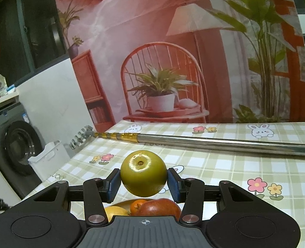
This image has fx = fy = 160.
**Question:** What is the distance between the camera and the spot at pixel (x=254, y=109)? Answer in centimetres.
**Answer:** approximately 60.3 centimetres

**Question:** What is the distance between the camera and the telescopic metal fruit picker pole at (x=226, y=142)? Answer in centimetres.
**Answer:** approximately 35.5 centimetres

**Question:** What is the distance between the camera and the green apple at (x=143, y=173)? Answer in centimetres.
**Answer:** approximately 12.3 centimetres

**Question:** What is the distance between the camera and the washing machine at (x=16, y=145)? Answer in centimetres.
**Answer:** approximately 105.5 centimetres

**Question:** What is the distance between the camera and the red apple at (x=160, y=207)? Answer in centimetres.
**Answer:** approximately 20.0 centimetres

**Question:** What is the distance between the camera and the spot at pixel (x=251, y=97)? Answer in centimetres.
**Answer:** approximately 59.2 centimetres

